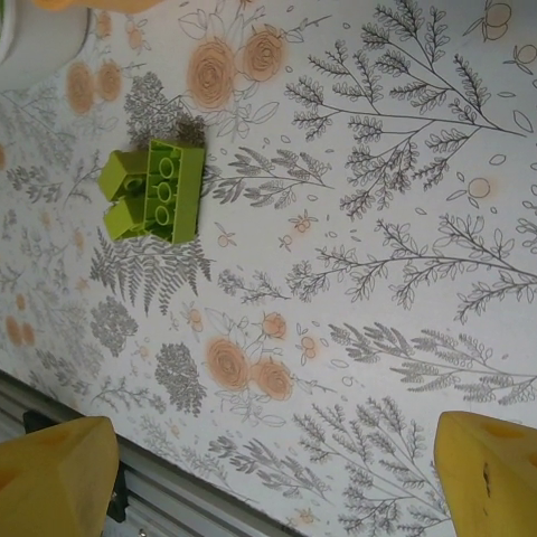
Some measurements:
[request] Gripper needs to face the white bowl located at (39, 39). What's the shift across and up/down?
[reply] left 164 millimetres and up 89 millimetres
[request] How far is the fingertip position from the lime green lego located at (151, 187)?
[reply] 235 millimetres
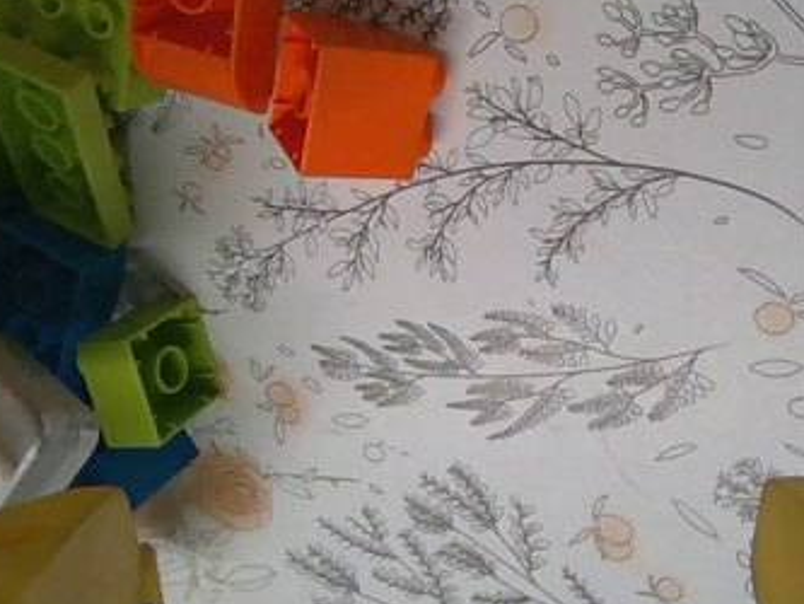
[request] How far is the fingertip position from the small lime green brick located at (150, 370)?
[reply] 186 millimetres
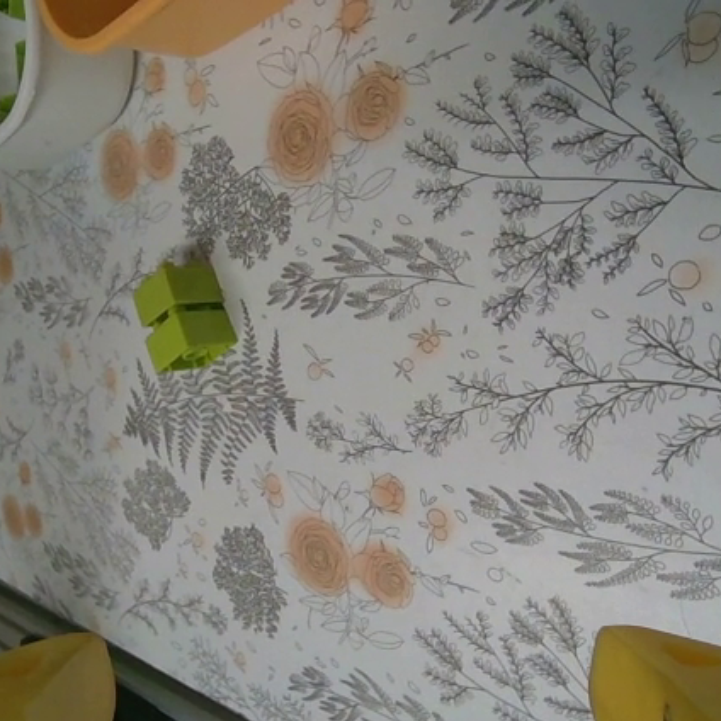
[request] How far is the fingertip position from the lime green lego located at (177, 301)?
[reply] 256 millimetres
